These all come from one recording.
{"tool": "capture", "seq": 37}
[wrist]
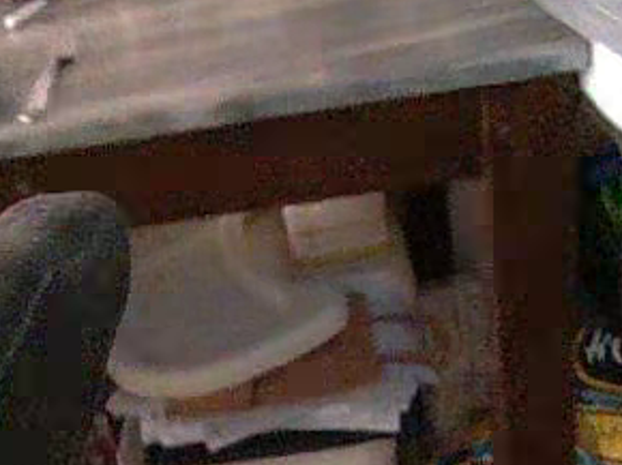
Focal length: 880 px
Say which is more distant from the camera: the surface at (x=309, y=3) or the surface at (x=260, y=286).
surface at (x=260, y=286)
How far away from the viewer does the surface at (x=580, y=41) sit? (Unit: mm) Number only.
539
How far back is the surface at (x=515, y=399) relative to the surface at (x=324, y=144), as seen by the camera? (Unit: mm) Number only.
123
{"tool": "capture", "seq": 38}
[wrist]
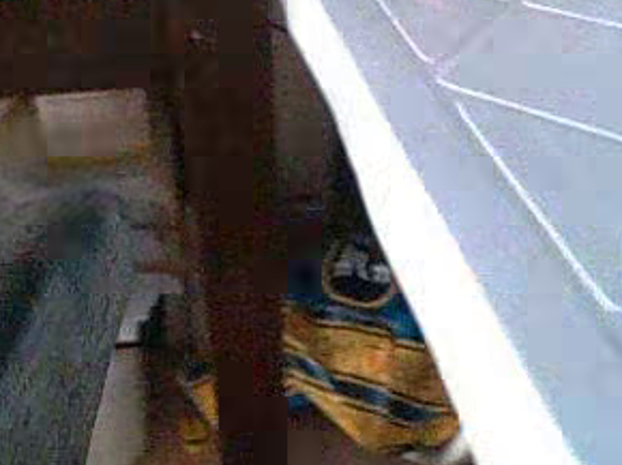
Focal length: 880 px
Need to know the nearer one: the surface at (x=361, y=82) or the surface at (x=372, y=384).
surface at (x=361, y=82)
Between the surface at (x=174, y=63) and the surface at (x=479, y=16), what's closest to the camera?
surface at (x=479, y=16)
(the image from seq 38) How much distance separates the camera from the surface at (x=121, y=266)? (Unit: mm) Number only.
102
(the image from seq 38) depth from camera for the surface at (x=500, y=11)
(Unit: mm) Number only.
413
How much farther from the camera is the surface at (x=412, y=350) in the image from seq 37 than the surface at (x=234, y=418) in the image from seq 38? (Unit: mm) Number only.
269
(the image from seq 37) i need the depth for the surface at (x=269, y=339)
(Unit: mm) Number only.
1030
